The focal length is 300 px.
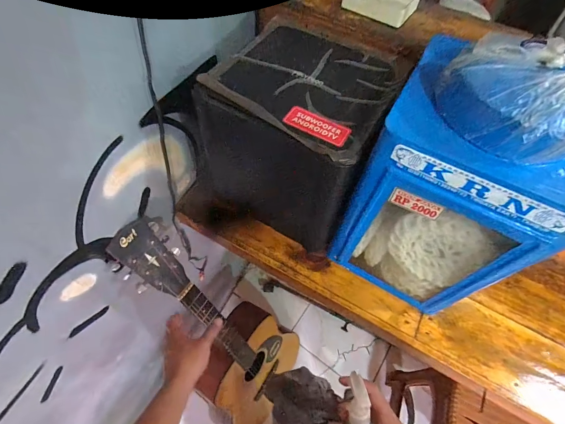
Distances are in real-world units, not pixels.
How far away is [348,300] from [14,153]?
53.6cm

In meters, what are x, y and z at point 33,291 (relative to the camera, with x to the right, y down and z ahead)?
(-0.337, 0.108, 0.409)

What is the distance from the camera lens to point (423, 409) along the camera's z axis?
123.6cm

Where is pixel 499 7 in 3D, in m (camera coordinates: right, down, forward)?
(0.971, -0.916, 1.355)

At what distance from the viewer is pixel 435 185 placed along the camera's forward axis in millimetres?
335

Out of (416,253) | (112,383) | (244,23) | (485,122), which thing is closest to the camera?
(485,122)

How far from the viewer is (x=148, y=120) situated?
0.480 metres

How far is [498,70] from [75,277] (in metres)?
0.613

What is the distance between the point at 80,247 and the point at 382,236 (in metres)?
0.469

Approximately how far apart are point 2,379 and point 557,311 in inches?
36.58

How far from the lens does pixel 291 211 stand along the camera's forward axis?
596mm

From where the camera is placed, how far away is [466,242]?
0.401 m

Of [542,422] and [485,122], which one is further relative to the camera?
[542,422]

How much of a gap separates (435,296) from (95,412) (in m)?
0.783

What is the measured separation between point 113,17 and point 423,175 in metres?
0.401

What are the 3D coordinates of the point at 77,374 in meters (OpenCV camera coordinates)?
(-0.393, 0.312, 0.581)

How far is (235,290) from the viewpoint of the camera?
1471 millimetres

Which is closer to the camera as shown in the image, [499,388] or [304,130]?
[304,130]

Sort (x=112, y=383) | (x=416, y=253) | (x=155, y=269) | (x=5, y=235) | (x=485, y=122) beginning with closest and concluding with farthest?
(x=485, y=122) < (x=5, y=235) < (x=416, y=253) < (x=155, y=269) < (x=112, y=383)

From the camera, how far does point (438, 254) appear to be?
0.451 m

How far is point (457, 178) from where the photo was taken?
12.50 inches

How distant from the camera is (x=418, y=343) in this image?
53.6 centimetres
